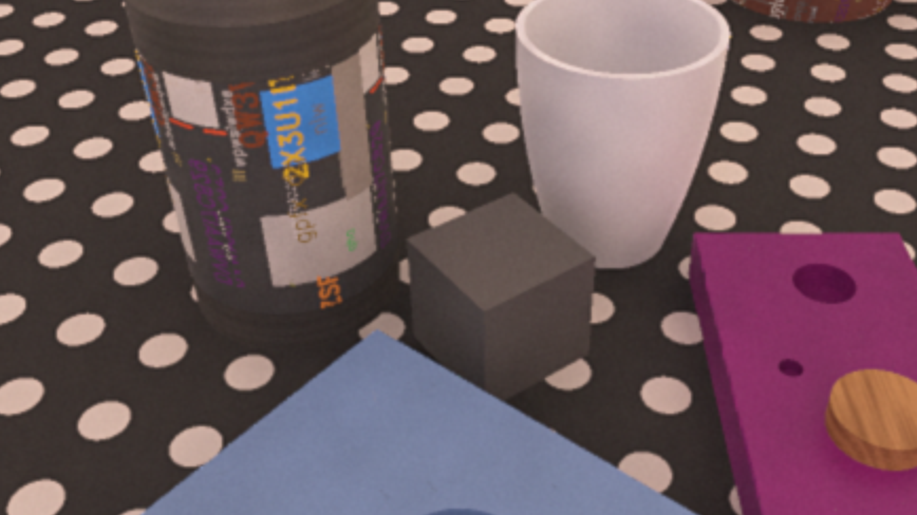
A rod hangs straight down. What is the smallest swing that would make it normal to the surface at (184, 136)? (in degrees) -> 90 degrees
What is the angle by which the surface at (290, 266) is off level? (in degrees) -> 90 degrees
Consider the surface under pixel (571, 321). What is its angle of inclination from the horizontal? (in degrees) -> 90 degrees
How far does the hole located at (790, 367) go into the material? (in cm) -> 0.4 cm
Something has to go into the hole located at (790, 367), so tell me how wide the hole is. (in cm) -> 0.7 cm
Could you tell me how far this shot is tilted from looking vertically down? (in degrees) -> 51 degrees
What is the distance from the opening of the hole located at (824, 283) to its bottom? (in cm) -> 0.8 cm
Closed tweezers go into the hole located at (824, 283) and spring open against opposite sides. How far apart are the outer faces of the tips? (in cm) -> 1.9 cm
